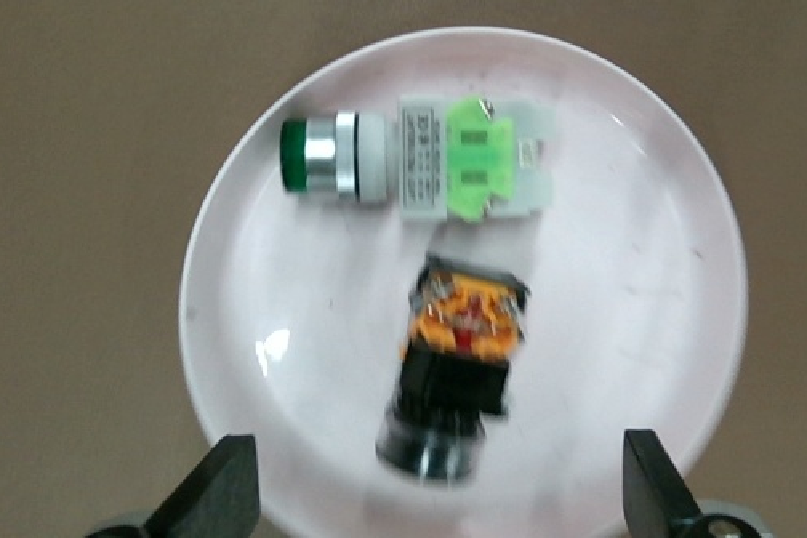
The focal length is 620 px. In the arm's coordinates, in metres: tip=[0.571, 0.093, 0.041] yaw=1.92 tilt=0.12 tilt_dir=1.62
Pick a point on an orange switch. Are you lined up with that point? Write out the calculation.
Orange switch: at (455, 365)
Spot straight below the gripper: (440, 400)
Error right in the image ~ 0.005 m
Error up in the image ~ 0.011 m
Image right, in the arm's axes = (cos(yaw), sin(yaw)) = (cos(1.92), sin(1.92)) = (-0.342, 0.940)
Image up, in the arm's axes = (-sin(yaw), cos(yaw)) = (-0.940, -0.342)
Move = error right * image right + error up * image up = 0.005 * (-0.342, 0.940) + 0.011 * (-0.940, -0.342) = (-0.012, 0.001) m
New position = tip + move = (0.571, 0.093) + (-0.012, 0.001) = (0.559, 0.094) m
Length of the move = sqrt((-0.012)**2 + 0.001**2) = 0.012 m
Lined up (within 0.02 m)? 0.012 < 0.02, so yes
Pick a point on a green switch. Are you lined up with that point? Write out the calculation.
Green switch: at (415, 157)
Spot straight below the gripper: (440, 400)
Error right in the image ~ -0.005 m
Error up in the image ~ 0.075 m
Image right, in the arm's axes = (cos(yaw), sin(yaw)) = (cos(1.92), sin(1.92)) = (-0.342, 0.940)
Image up, in the arm's axes = (-sin(yaw), cos(yaw)) = (-0.940, -0.342)
Move = error right * image right + error up * image up = -0.005 * (-0.342, 0.940) + 0.075 * (-0.940, -0.342) = (-0.069, -0.030) m
New position = tip + move = (0.571, 0.093) + (-0.069, -0.030) = (0.502, 0.063) m
Length of the move = sqrt((-0.069)**2 + (-0.030)**2) = 0.075 m
Lined up (within 0.02 m)? 0.075 >= 0.02, so no
